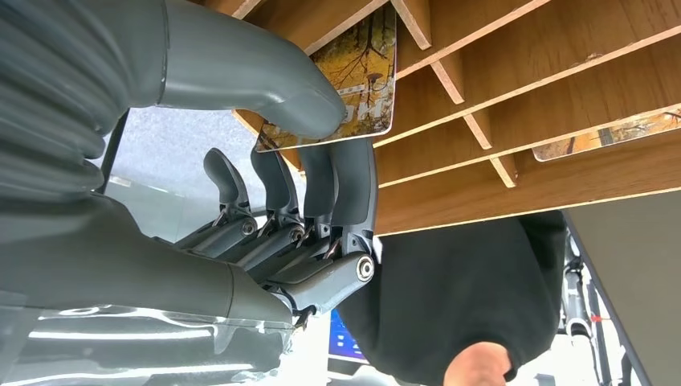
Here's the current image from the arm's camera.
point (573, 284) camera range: 170 centimeters.
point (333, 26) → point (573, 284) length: 202 centimeters.
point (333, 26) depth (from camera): 11 centimeters.
